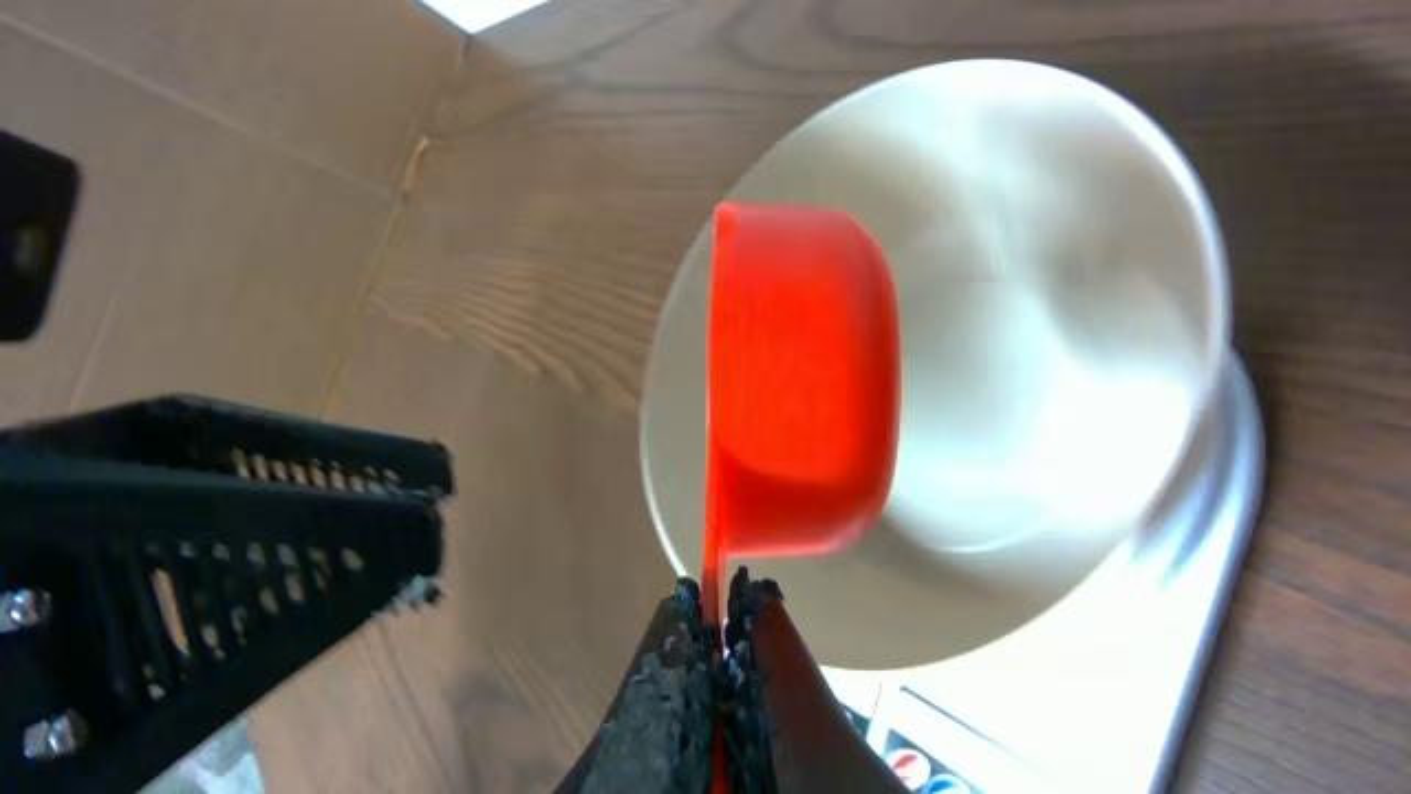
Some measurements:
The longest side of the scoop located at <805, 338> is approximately 5.2 cm.
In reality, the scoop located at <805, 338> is 2.6 cm wide.
